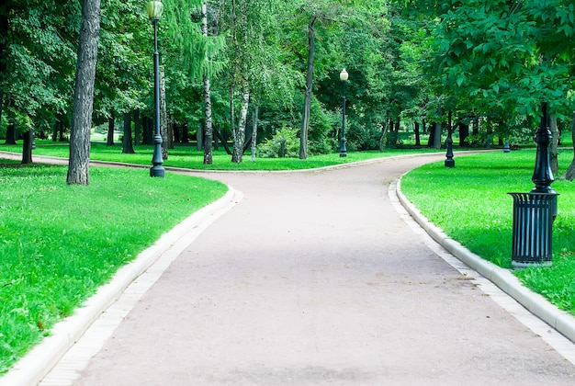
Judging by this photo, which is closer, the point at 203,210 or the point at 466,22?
the point at 466,22

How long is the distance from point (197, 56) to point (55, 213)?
20169 mm

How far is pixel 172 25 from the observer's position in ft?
101

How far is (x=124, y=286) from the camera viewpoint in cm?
866

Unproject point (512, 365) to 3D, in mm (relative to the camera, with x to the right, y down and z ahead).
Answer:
(1663, 1276, 5797)

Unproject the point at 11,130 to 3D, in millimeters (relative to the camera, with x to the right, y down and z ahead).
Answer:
(-25526, -5734, 72375)

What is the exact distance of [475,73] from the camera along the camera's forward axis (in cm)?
1152

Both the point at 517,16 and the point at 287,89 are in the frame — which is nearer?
the point at 517,16

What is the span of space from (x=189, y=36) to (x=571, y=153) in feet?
114

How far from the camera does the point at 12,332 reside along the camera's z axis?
18.9 feet

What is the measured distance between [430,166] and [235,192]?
17.4 m

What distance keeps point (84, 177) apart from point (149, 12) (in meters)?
6.33

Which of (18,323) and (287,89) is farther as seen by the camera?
(287,89)

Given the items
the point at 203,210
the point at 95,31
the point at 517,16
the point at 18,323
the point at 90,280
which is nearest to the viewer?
the point at 18,323

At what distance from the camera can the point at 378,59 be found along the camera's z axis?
55.2 meters

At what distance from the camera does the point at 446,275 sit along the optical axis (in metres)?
9.73

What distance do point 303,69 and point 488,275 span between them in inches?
1667

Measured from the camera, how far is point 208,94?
1421 inches

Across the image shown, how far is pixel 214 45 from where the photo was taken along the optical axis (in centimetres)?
3259

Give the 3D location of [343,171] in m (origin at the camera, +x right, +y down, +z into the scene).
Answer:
(2.43, -0.94, 34.19)

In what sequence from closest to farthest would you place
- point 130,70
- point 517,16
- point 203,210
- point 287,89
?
point 517,16
point 203,210
point 130,70
point 287,89

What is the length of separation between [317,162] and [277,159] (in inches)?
224

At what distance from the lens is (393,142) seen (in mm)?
75375
